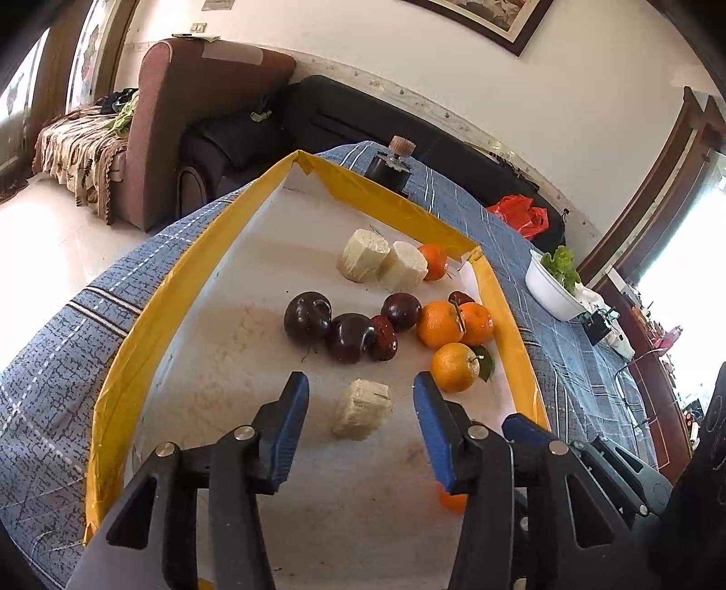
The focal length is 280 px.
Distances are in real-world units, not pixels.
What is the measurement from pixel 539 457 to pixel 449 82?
1.780 metres

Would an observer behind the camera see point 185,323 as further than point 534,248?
No

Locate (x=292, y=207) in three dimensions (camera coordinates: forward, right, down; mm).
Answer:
(235, -62, -88)

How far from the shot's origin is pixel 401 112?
1.238 m

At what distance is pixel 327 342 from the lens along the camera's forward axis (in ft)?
0.494

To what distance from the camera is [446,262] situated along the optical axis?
260 millimetres

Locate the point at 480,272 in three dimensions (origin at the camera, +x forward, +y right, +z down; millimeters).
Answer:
(281, 129, -36)

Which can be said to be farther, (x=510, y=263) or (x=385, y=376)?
(x=510, y=263)

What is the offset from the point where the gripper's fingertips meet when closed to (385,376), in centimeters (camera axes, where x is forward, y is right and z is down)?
(3.7, 1.5, 0.9)

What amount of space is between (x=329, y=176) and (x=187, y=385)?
8.92 inches

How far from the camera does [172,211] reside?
1101mm

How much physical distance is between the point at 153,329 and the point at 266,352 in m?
0.063

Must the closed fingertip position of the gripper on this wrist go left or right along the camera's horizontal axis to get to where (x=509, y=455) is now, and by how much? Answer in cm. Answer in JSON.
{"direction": "right", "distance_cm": 4.3}

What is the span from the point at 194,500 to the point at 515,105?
1.901 m

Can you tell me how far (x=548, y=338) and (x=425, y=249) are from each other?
236 mm

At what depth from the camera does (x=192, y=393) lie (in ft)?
0.349

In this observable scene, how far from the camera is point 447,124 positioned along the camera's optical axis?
4.352ft

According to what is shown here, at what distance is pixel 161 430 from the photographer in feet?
0.289

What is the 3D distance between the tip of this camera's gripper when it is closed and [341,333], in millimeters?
28

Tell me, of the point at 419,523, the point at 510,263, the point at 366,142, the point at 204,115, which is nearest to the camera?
the point at 419,523

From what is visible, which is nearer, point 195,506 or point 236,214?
point 195,506

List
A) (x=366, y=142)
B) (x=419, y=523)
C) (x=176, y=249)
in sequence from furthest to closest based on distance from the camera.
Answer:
1. (x=366, y=142)
2. (x=176, y=249)
3. (x=419, y=523)

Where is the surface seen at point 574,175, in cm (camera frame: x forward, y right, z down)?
(126.0, 137.1, -83.8)

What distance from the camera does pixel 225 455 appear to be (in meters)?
0.065

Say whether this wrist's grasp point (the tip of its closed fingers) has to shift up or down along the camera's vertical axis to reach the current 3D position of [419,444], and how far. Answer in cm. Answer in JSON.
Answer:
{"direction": "down", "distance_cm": 4.5}

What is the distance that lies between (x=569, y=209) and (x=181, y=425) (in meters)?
2.088

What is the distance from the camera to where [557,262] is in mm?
354
